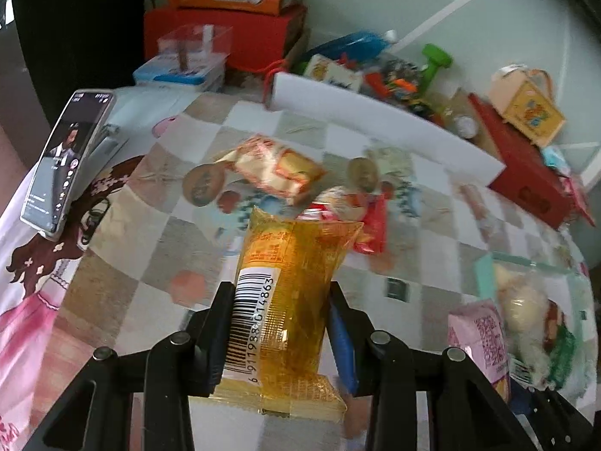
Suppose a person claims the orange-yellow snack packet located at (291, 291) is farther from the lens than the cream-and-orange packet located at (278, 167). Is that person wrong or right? wrong
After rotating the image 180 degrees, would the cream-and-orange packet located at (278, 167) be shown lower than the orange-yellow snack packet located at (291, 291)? yes
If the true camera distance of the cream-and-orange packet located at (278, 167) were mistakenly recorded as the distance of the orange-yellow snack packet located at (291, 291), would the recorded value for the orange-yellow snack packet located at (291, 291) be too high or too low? too high
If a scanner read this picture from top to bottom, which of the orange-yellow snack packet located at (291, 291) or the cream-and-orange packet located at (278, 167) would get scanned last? the orange-yellow snack packet
